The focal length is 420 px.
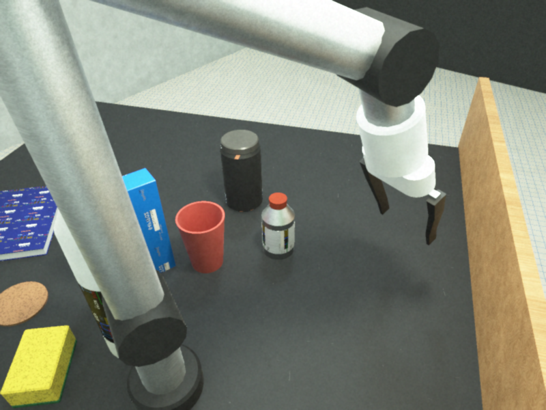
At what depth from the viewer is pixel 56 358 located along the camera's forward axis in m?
0.567

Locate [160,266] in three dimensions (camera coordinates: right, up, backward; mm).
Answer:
(-194, -106, -725)

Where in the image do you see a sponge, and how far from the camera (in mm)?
[39,367], 558 mm

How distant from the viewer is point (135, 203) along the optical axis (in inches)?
24.70

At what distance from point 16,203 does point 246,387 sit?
619mm

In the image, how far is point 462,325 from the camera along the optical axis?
644 millimetres

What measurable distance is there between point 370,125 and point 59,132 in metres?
0.313

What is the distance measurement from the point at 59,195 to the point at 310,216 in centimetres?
57.1

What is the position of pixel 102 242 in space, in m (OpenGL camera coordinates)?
(-0.145, -0.032, -0.359)

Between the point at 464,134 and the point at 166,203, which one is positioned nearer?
the point at 166,203

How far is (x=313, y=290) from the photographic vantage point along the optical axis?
701 millimetres

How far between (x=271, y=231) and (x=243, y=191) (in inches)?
5.34

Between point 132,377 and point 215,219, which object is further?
point 215,219

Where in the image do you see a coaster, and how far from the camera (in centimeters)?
(22,303), 68.5 centimeters

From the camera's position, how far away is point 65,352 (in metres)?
0.588

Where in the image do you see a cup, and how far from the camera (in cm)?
[205,242], 67.4 cm

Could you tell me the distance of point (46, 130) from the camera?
0.287 m

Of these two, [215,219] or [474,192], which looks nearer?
[215,219]

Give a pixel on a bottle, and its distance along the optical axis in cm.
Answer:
(278, 227), 70.5 cm

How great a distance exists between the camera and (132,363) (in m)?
0.448

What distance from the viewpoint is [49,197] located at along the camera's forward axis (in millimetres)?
877
